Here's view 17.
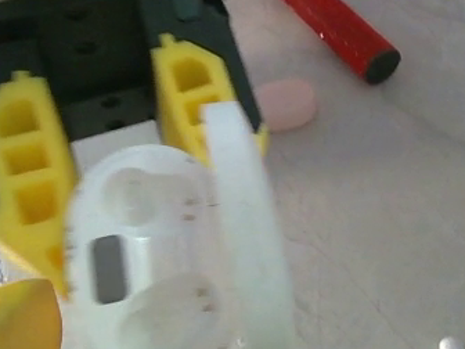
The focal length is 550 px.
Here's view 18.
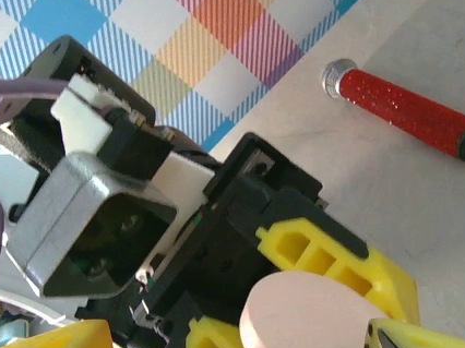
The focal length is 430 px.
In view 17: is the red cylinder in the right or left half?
right

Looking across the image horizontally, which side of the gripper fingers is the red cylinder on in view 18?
right

